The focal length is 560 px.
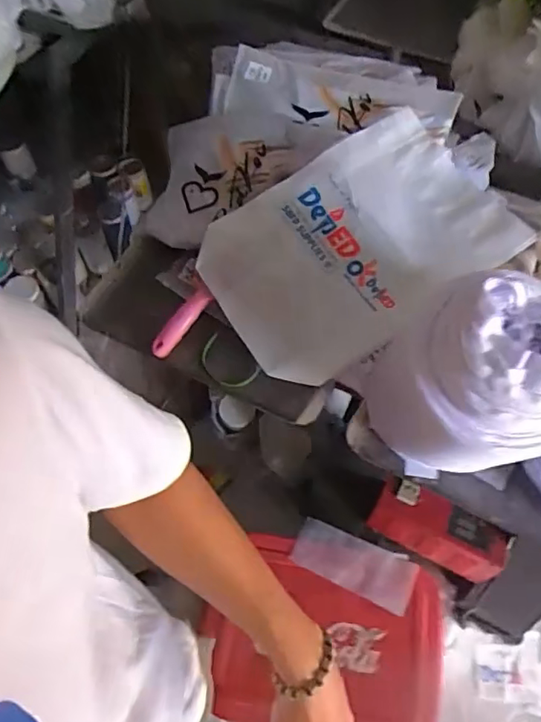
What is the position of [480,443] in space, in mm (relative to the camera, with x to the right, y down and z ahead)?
(211, 83, 566)

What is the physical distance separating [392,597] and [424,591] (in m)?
0.06

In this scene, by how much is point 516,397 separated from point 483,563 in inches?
26.23

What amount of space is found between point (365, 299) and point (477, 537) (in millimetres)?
552

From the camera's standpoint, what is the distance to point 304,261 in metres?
0.83

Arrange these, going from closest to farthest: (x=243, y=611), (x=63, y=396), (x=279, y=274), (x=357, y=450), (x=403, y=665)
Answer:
(x=63, y=396)
(x=243, y=611)
(x=357, y=450)
(x=279, y=274)
(x=403, y=665)

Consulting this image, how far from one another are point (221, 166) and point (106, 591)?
697 mm

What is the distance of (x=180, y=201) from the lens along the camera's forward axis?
94.4 cm

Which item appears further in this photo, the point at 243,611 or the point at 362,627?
the point at 362,627

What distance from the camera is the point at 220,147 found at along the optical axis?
0.94 meters

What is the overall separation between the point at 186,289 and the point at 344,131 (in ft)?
1.12

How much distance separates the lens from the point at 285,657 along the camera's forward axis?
473 mm

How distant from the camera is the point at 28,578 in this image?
0.822 feet

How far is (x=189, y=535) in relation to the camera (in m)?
0.46

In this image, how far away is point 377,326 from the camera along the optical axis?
30.93 inches

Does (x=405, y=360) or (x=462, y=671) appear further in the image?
(x=462, y=671)

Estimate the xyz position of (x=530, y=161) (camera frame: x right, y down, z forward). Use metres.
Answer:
(0.439, -0.337, 0.949)

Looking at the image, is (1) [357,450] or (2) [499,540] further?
(2) [499,540]

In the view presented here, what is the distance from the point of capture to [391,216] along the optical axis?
834 millimetres

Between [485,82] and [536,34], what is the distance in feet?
0.48

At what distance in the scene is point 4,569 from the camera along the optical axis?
0.780ft

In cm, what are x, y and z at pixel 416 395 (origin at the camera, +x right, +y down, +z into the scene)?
(20.1, 4.7, 77.4)

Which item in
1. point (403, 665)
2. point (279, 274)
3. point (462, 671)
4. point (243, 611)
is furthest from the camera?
point (462, 671)
